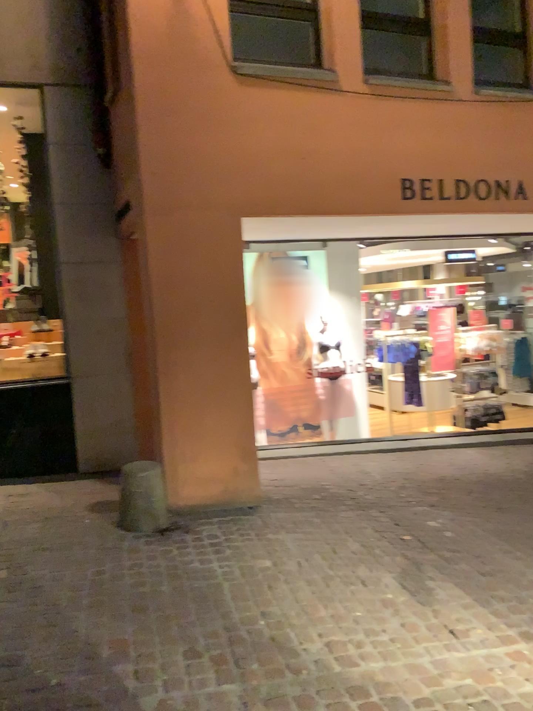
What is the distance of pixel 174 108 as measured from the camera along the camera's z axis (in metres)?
4.19

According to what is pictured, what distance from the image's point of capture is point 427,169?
4.93 m

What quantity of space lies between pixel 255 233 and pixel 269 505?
213 cm

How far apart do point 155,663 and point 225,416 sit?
213cm

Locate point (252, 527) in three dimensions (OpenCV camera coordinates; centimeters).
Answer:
(-9, 123, 401)

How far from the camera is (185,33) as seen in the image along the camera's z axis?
4.18 metres

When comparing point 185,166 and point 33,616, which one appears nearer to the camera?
point 33,616

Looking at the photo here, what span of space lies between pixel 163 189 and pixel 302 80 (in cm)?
140

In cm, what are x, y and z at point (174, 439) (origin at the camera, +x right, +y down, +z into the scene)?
(-66, 66, 428)

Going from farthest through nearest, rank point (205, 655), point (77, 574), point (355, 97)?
point (355, 97) → point (77, 574) → point (205, 655)

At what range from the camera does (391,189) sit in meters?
4.86

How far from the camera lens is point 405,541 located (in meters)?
3.83

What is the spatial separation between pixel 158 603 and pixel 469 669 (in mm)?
1479

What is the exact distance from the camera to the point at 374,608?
9.75 feet

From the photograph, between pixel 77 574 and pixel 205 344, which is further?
pixel 205 344

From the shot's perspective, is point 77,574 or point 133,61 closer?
point 77,574

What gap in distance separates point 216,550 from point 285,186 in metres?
2.70

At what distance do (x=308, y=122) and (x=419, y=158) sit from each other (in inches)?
39.9

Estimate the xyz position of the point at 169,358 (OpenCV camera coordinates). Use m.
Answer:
(-0.69, 0.08, 4.25)

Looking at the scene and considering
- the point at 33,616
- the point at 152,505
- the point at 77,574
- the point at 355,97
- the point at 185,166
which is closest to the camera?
the point at 33,616

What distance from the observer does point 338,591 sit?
3.14m

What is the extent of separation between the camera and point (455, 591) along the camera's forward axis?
3166 millimetres

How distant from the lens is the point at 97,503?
174 inches
